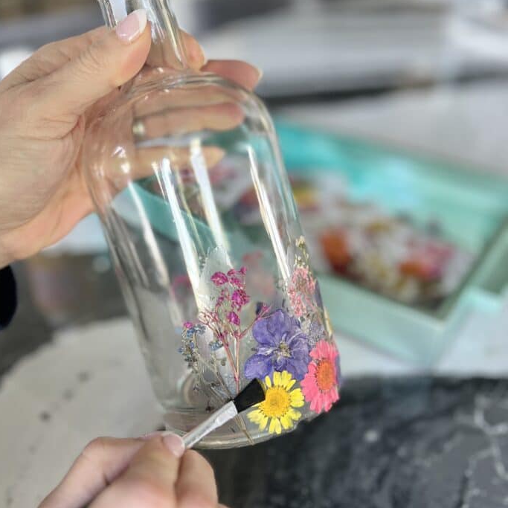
Query: Which object, the purple pressed flower at x=278, y=347 or the clear glass vase at x=204, y=232, has more distance to the camera?
Result: the clear glass vase
Query: Taking depth into account, what's the distance between the pressed flower at x=322, y=377 and the purple pressed flower at x=278, y=347? I need it in m.
Result: 0.026 meters
Query: Length of the straight line joining the surface at x=18, y=116 and the clear glass vase at x=204, y=232? I need it in m.
Result: 0.099 meters
Query: From where the camera sits, does the surface at x=18, y=116 lie nearer than the surface at x=57, y=393? (yes/no)
Result: yes
Query: What distance is the pressed flower at x=322, y=377 from the camera at? I need it in m.
Result: 0.343 meters
Query: Along the camera's optical axis, how much farther is the surface at x=490, y=353 than the surface at x=24, y=478? I need it in m.
Result: 0.081 meters
Query: Work out how far the surface at x=57, y=393 is from the surface at x=24, y=478. I need it in m.
Result: 0.064 meters
